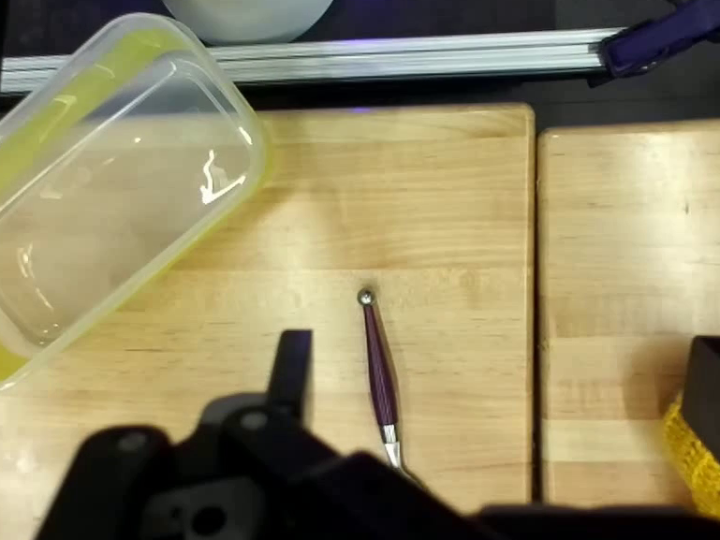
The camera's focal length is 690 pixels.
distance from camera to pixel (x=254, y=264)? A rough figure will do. 0.43 m
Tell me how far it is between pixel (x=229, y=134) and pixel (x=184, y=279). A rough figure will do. 0.10 m
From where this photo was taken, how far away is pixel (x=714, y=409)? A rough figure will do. 0.15 m
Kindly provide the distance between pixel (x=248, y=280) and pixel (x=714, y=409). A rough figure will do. 0.32 m
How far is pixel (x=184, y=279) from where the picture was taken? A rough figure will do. 0.44 m
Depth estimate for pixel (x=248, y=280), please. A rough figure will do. 0.43 m
